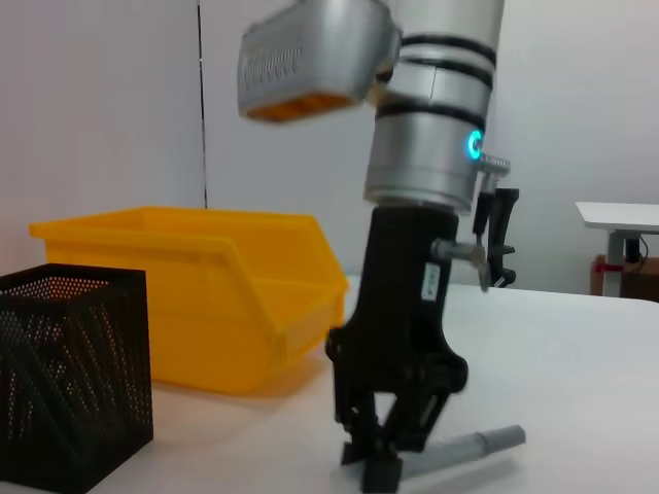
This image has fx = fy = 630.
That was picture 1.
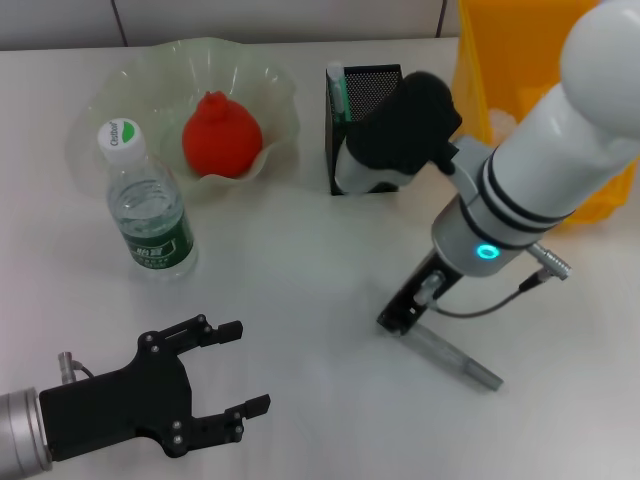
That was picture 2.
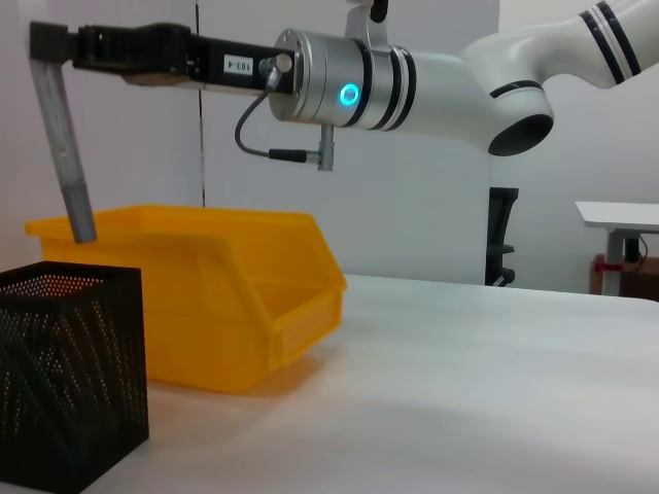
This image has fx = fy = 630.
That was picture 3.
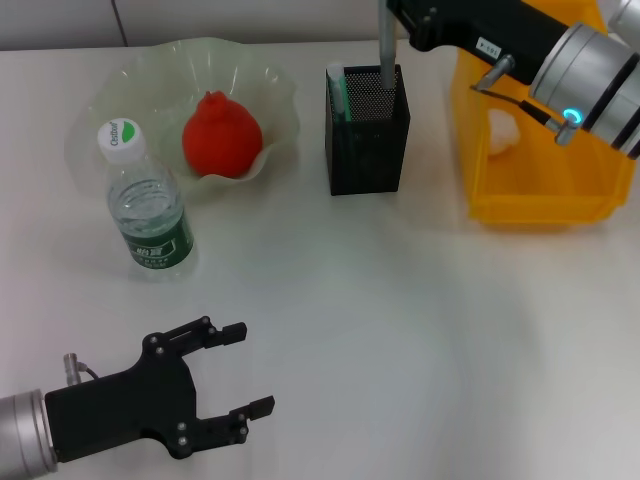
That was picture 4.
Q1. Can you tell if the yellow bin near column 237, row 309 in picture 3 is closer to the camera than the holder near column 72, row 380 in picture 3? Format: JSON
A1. {"result": false}

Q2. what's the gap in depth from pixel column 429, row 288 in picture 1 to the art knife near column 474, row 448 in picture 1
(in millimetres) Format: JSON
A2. {"result_mm": 56}

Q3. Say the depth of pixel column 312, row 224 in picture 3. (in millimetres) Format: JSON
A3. {"result_mm": 539}

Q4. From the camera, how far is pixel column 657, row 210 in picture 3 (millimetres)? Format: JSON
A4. {"result_mm": 2218}

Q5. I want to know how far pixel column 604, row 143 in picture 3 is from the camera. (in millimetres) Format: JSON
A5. {"result_mm": 2551}

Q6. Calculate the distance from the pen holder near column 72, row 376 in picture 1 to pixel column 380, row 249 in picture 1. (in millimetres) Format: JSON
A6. {"result_mm": 177}

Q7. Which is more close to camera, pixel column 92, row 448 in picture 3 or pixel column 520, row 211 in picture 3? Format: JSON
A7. {"result": "pixel column 92, row 448 in picture 3"}

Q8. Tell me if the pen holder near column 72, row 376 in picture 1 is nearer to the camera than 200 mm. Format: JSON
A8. {"result": false}

